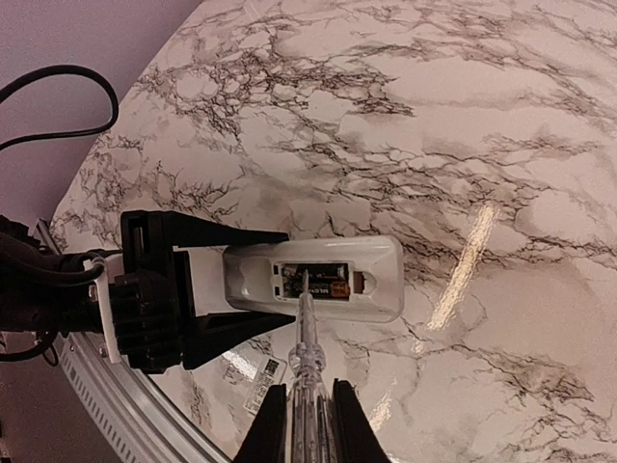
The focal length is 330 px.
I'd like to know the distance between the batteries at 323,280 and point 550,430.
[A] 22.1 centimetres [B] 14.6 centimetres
[A]
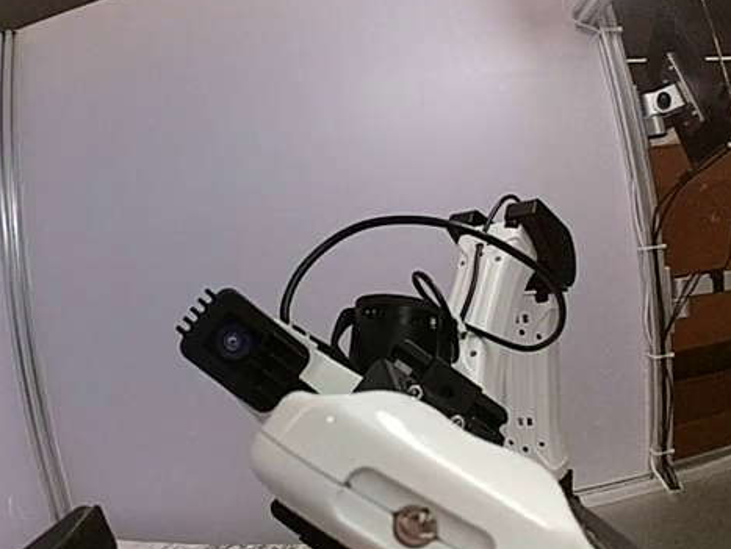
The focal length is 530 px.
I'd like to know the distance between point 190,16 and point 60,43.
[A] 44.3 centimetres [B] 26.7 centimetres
[B]
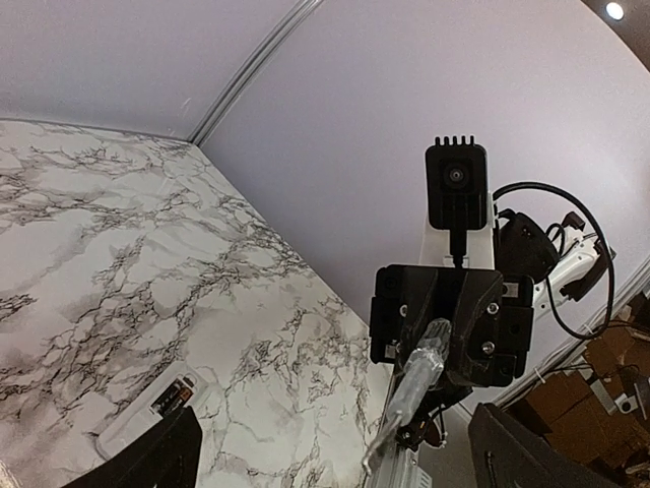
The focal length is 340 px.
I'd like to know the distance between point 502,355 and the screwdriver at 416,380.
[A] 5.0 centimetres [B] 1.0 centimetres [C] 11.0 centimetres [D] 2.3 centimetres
[C]
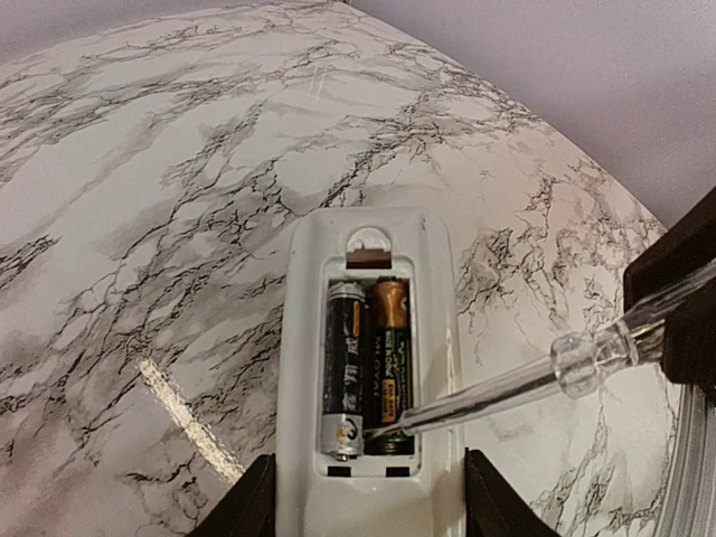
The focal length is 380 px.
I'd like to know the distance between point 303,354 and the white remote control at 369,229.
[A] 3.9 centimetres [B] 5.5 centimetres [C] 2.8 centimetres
[A]
